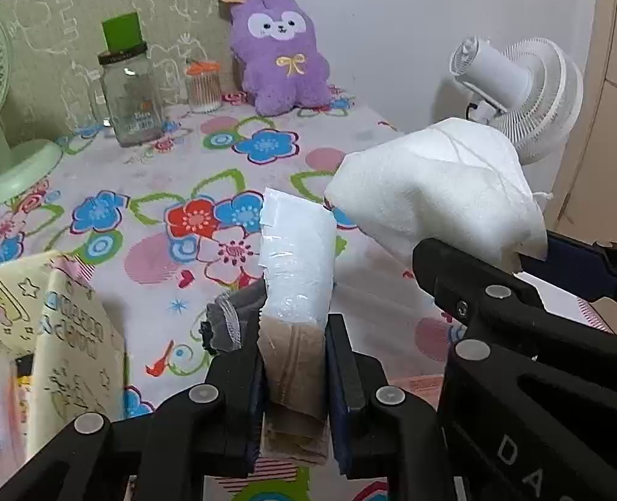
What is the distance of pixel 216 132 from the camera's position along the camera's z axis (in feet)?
1.64

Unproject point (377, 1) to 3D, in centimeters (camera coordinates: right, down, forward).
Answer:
(14.0, -47.7, 59.9)

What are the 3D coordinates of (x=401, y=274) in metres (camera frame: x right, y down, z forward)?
(0.075, 0.020, 0.295)

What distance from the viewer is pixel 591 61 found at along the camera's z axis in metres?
0.80

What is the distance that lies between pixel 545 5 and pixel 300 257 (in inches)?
43.16

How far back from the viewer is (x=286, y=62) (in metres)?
0.50

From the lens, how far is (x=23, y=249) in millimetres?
331

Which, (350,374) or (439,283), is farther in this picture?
(439,283)

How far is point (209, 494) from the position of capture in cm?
17.6

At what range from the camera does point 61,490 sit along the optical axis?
0.145 ft

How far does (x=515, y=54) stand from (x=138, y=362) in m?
0.85

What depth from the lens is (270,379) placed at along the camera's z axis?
9.5 cm

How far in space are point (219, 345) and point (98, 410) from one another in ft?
0.27

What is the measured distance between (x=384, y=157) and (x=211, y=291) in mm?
202

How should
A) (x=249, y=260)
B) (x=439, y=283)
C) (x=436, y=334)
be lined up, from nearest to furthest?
(x=439, y=283) → (x=436, y=334) → (x=249, y=260)

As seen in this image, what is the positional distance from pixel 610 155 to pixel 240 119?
1.10 metres

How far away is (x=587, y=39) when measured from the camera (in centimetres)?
82.0

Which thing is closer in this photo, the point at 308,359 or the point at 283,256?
the point at 308,359

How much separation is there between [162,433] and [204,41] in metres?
0.64

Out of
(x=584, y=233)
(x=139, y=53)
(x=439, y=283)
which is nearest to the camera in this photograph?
(x=439, y=283)

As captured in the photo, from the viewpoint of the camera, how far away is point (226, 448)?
68 mm

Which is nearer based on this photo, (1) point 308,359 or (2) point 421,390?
(1) point 308,359

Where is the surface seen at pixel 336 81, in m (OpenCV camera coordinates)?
(0.059, -0.333, 0.688)
